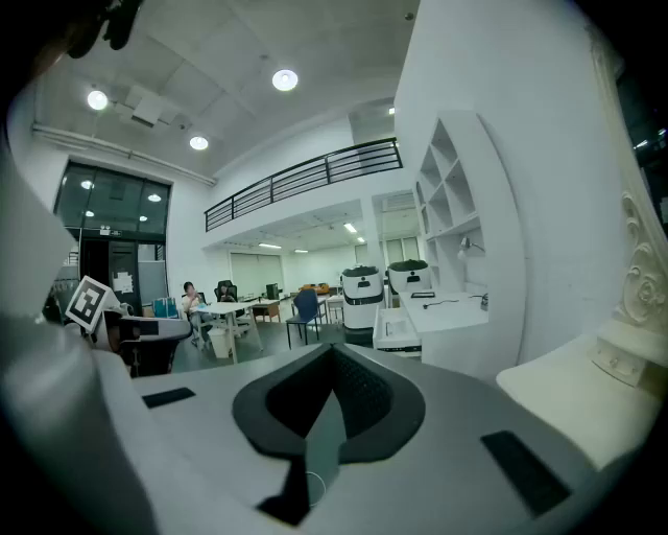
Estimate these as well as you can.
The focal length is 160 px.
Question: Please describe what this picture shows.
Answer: A wide-angle view shows a bright, high-ceilinged office with white walls, a railed upper level, desks and chairs, a seated person, white shelving and large white machines with black tops, with a grey surface holding a black-rimmed opening in the foreground.

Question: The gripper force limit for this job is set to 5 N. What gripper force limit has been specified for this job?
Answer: 5 N

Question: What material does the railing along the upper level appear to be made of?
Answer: Black-painted metal

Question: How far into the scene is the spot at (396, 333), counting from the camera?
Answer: 92 cm

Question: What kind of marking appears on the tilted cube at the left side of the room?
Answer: A black-and-white square fiducial-style pattern

